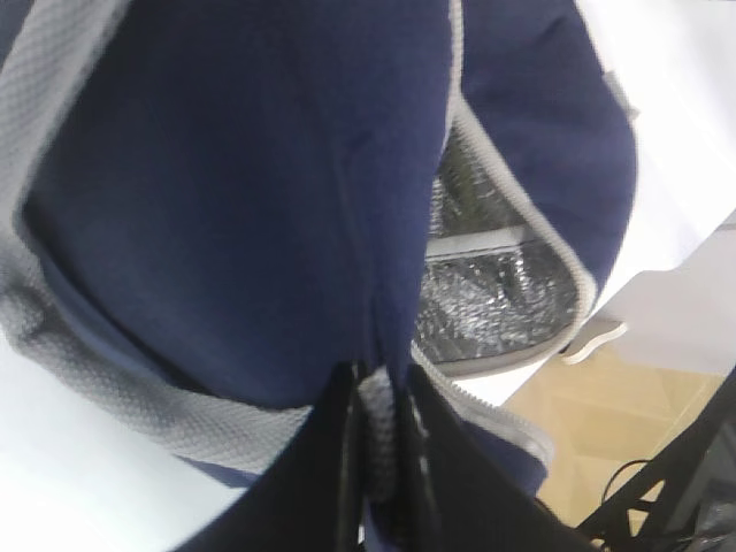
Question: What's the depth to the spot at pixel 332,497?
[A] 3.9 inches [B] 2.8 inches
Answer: B

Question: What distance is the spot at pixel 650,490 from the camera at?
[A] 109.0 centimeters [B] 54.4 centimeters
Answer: B

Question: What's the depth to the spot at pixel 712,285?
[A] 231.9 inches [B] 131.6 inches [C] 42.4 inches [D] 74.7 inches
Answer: C

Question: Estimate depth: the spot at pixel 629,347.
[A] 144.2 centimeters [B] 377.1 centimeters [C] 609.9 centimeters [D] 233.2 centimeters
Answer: A

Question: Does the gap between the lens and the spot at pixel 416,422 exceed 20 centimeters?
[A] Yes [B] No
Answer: B

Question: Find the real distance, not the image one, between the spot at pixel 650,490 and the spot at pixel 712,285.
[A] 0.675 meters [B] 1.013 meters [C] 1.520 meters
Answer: A

